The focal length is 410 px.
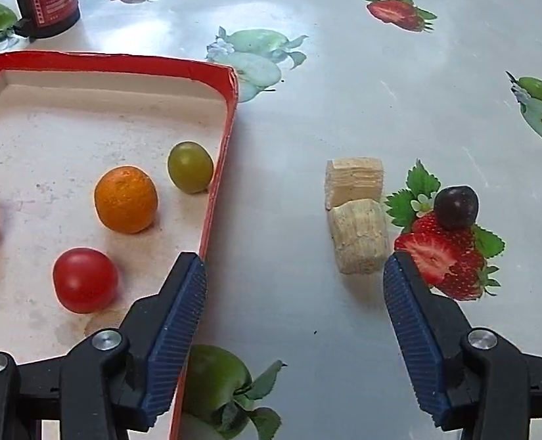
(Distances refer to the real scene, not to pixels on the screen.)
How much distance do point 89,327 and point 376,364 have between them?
0.464ft

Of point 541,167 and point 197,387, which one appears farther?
point 541,167

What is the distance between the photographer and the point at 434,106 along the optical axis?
28.0 centimetres

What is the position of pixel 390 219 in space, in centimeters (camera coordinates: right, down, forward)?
(6.9, 0.1, 22.9)

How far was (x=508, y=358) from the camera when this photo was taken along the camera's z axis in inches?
2.79

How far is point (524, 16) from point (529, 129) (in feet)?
0.756

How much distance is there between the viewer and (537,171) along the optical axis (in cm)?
25.4

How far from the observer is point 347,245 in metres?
0.199

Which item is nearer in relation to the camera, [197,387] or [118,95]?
[197,387]

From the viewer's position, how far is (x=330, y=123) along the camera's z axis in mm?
264

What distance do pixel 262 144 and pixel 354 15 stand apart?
0.603 feet

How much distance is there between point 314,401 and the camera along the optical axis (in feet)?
0.580

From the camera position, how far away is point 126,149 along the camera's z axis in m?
0.239

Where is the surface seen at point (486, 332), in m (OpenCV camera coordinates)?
(0.047, 0.027, 0.079)

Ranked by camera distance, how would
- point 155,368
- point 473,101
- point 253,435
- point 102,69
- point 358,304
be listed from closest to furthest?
point 155,368 < point 253,435 < point 358,304 < point 102,69 < point 473,101

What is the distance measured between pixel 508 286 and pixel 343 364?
110 millimetres

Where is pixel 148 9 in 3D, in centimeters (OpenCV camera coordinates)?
(-11.7, -18.9, 32.4)

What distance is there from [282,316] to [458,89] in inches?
9.13

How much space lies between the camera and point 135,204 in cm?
19.4

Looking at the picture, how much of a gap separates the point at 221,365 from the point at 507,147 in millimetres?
248

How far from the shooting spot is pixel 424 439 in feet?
0.548

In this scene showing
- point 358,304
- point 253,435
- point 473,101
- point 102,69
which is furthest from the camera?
point 473,101
